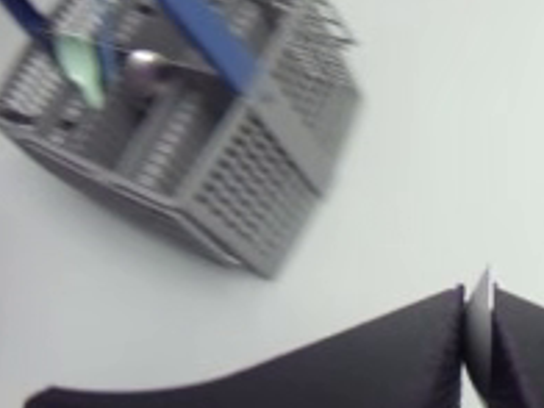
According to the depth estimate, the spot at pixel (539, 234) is 0.338 m from the camera.
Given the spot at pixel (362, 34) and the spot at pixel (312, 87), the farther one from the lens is the spot at pixel (362, 34).
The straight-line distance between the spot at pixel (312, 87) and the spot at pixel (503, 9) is 0.161 m.
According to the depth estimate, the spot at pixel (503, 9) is 0.416 m from the camera.
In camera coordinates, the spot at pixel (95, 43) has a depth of 0.394 m.
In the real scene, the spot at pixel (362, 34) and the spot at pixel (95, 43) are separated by 0.198 m, point to point.
